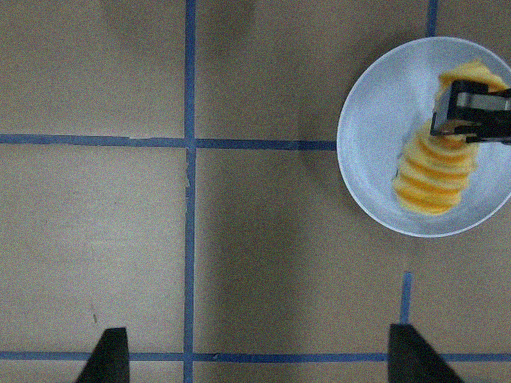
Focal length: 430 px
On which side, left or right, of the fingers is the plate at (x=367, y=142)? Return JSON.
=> {"estimate": "right"}
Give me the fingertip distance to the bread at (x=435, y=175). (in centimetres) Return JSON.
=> {"estimate_cm": 32.3}
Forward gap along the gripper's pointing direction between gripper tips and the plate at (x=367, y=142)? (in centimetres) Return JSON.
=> {"estimate_cm": 29.5}
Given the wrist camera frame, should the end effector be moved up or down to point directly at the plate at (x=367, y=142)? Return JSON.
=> {"estimate": "up"}
